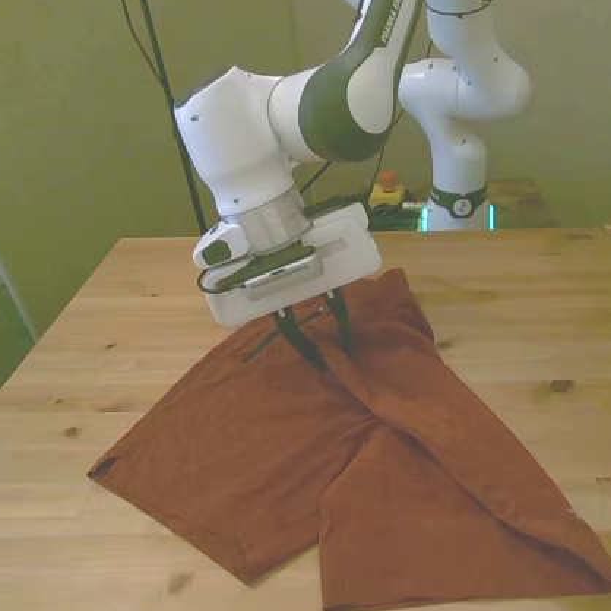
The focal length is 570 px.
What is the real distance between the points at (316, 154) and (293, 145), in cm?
2.9
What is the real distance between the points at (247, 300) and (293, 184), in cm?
14.0
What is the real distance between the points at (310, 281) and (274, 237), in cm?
7.6
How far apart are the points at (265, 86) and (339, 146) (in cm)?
11.7
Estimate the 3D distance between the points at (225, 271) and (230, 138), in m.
0.147
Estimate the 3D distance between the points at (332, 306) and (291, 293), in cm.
5.1
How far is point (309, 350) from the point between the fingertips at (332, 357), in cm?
3.5
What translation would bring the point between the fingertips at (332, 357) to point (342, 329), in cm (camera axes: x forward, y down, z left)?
-2.7, -3.7, -1.4
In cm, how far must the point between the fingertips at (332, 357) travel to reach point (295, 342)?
5.3
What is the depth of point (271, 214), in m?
0.583
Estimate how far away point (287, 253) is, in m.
0.614
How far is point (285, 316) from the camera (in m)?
0.665
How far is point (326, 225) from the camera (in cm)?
61.9
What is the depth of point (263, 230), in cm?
58.6
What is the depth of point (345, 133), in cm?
54.1
